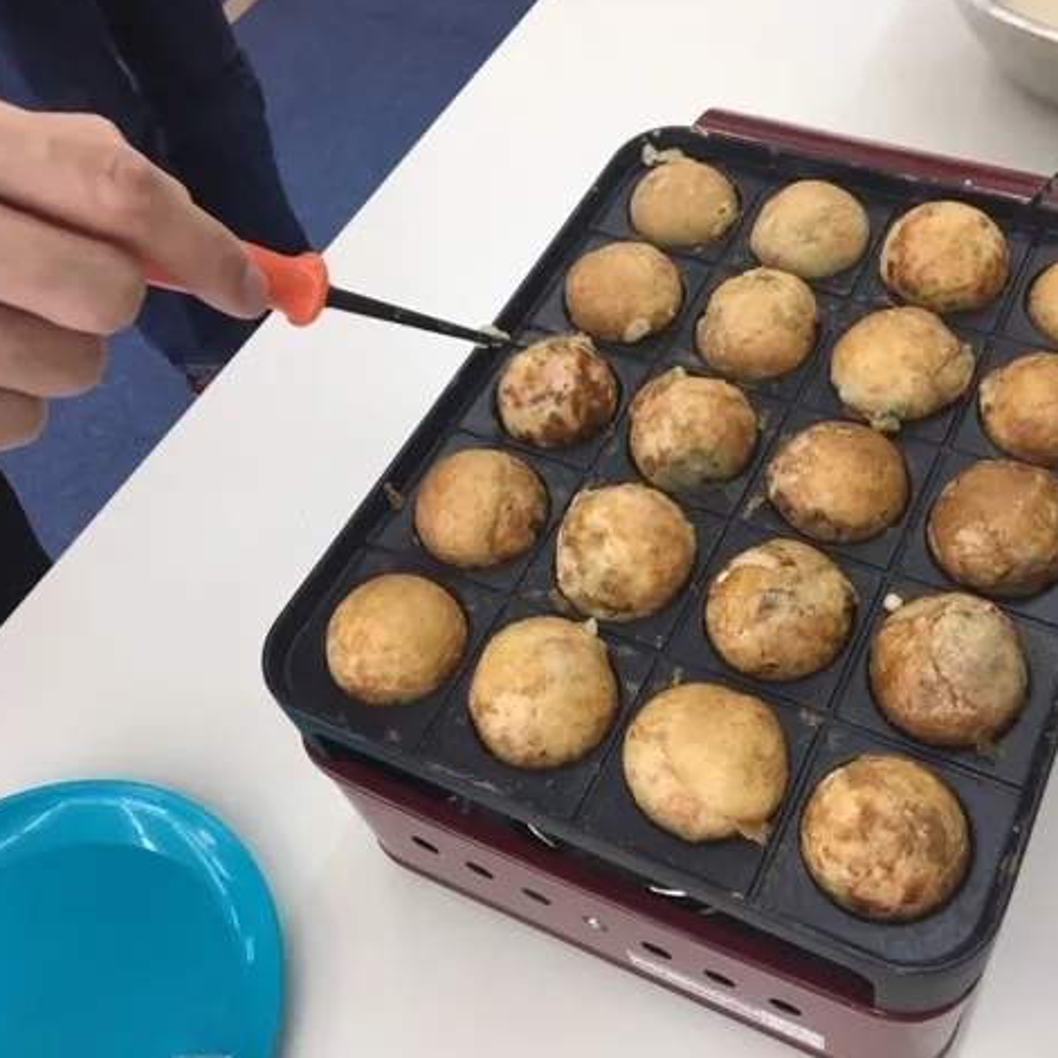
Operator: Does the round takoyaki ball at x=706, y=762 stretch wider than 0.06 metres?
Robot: No.
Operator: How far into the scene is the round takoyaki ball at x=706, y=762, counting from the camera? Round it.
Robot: The depth is 0.52 metres.
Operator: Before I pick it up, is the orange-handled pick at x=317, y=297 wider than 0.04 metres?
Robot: No.
